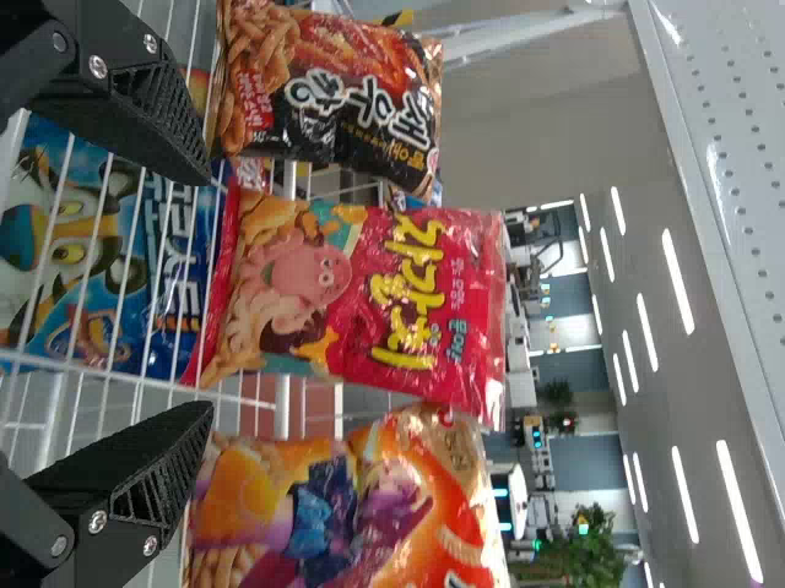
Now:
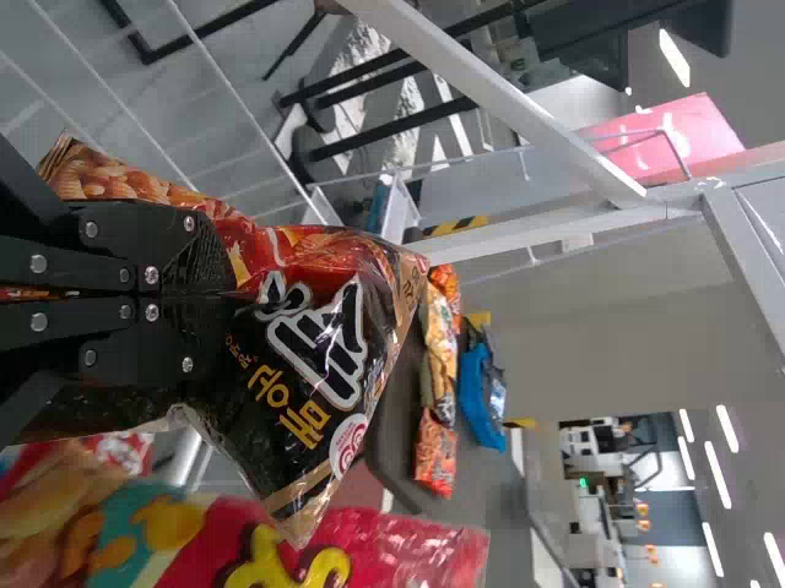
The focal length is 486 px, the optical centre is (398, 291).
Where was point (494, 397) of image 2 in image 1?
[433, 194]
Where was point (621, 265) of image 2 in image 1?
[543, 61]
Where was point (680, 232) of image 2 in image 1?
[597, 24]
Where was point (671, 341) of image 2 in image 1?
[582, 133]
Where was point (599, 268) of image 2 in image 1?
[523, 66]
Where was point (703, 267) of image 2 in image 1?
[614, 60]
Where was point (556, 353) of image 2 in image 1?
[483, 151]
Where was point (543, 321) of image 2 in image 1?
[473, 121]
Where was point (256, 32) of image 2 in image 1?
out of view
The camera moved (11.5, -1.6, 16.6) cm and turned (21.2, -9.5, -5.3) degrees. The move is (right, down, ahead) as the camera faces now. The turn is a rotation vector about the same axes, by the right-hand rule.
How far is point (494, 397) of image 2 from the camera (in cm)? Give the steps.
In image 1: (433, 194)
Lens distortion: small
With the camera's turn undone = (433, 194) rotated by (-21.2, 9.5, 5.3) degrees = (517, 384)
Disparity in x = 517 - 494 = 23 px
Pixels from centre = 517 - 398 = 119 px
Depth = (focal length × move right - pixels from centre × move ahead) / disparity = (486 × 11.5 - 119 × 16.6) / 23 = (5589 - 1975.4) / 23 = 3613.6 / 23 = 157.1 cm
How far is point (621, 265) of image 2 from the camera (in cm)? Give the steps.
In image 1: (543, 61)
Lens distortion: small
With the camera's turn undone = (543, 61) rotated by (-21.2, 9.5, 5.3) degrees = (631, 265)
Disparity in x = 631 - 621 = 10 px
Pixels from centre = 631 - 398 = 233 px
Depth = (focal length × move right - pixels from centre × move ahead) / disparity = (486 × 11.5 - 233 × 16.6) / 10 = (5589 - 3867.8) / 10 = 1721.2 / 10 = 172.1 cm
